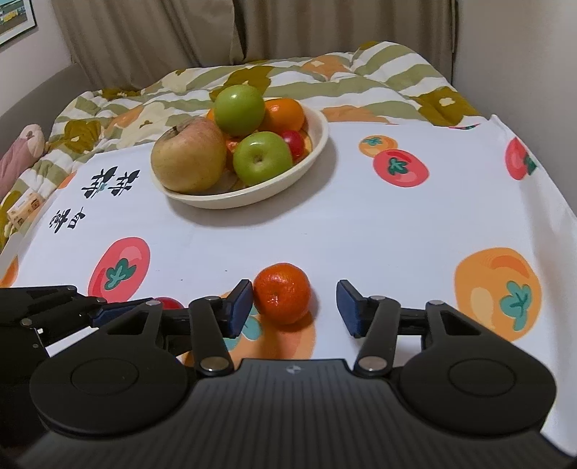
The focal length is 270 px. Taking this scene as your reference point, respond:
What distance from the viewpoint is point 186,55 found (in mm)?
1134

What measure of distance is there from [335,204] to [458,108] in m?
0.64

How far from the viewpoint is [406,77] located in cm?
78.6

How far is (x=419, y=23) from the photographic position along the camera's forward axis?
3.015 ft

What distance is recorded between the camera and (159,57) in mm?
1139

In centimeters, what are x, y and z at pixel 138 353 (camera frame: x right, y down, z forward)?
(-3.9, 3.4, 5.4)

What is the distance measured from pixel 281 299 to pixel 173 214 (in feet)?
0.54

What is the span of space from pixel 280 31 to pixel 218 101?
112.1 cm

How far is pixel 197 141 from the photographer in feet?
0.66

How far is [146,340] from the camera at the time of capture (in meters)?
0.06

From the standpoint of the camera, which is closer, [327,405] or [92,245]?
[327,405]

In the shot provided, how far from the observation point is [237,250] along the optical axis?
0.716ft

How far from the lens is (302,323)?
0.17 meters

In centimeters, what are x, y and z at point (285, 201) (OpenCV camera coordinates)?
(-0.5, -1.8, 24.7)

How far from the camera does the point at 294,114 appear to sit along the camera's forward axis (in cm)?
28.0

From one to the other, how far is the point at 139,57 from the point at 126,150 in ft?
4.18

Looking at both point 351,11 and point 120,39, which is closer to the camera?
point 351,11

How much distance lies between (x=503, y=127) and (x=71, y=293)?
1.552ft

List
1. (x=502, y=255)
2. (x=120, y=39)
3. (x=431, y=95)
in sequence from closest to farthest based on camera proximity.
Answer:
1. (x=502, y=255)
2. (x=431, y=95)
3. (x=120, y=39)

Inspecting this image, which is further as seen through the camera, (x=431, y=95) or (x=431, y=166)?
(x=431, y=95)

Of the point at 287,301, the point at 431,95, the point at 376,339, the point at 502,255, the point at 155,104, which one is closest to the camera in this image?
the point at 376,339

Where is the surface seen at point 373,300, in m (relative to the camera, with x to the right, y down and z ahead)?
(0.033, 0.031, 0.100)

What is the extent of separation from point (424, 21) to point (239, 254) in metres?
1.39
